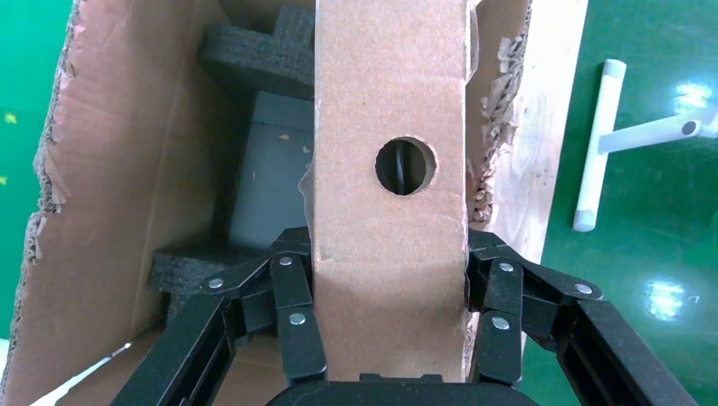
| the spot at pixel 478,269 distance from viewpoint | 5 in |
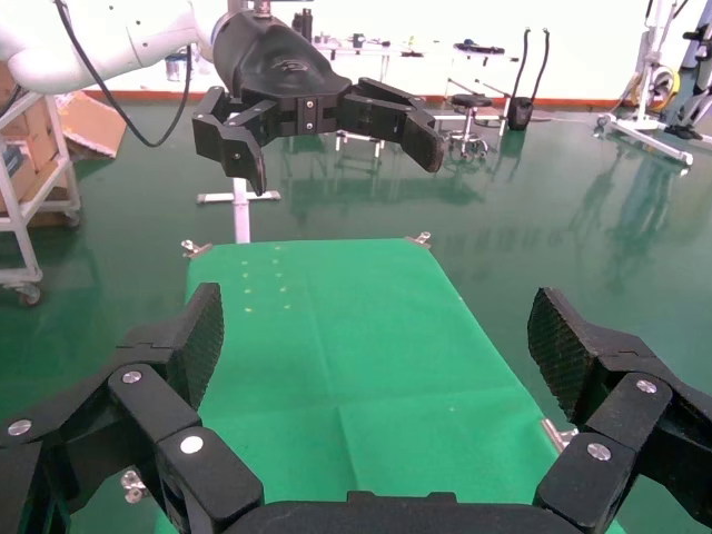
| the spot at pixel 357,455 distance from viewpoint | 28 in |
